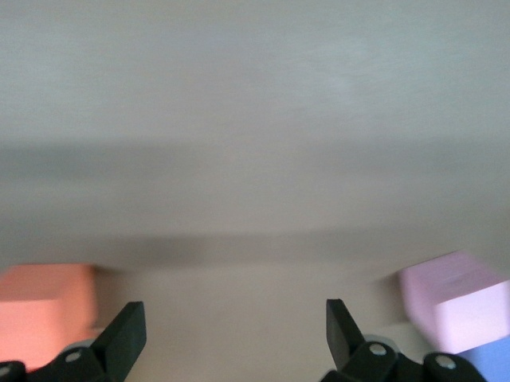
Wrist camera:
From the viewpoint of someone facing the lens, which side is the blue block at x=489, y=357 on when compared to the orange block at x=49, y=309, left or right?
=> left
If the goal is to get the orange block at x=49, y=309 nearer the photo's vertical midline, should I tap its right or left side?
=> left
